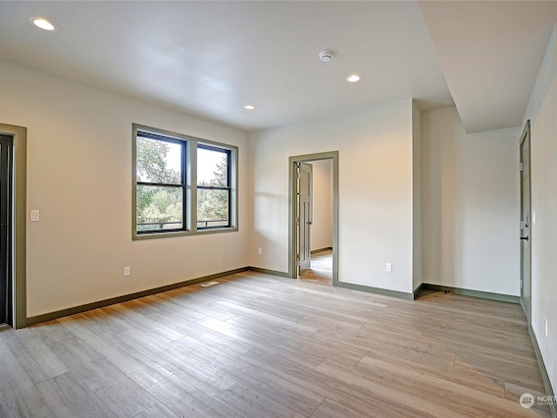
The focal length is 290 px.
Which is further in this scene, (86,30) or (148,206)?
(148,206)

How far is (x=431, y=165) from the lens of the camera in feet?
14.7

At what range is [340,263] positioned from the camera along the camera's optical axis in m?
4.64

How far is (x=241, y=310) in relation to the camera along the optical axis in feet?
11.9

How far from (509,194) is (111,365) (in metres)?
4.96

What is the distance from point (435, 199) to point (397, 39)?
2.70 m

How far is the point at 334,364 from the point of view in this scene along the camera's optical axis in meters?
2.37

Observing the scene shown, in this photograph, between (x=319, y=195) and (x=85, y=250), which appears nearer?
(x=85, y=250)

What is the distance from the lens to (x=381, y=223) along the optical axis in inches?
168

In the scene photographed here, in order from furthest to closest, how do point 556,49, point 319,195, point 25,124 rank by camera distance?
1. point 319,195
2. point 25,124
3. point 556,49

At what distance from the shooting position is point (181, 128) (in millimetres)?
4668

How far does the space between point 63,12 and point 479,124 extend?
453 centimetres

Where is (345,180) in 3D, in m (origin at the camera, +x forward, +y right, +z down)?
(4.62, 1.06, -0.46)

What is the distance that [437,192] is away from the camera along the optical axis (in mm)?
4434

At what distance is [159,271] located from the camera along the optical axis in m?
4.38

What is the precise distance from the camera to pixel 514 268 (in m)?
3.92

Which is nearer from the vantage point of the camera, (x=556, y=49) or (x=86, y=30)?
(x=556, y=49)

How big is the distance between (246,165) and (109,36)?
342 cm

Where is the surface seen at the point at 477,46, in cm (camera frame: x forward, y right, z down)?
(204, 139, -114)

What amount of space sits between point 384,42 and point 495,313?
3.33 metres

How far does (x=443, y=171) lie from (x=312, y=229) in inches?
168

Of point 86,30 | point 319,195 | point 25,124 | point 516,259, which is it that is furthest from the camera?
point 319,195

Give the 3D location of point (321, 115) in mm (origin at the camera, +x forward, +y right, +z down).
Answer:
(4684, 685, -1504)
